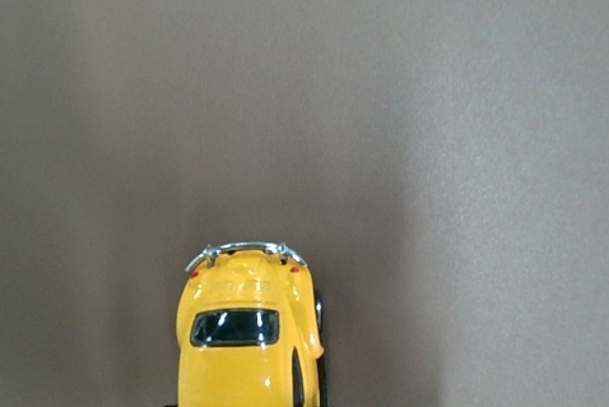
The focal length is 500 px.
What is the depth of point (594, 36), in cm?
14.6
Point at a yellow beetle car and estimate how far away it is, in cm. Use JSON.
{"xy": [249, 311], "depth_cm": 13.8}
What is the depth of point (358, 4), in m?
0.157
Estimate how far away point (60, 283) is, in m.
0.182
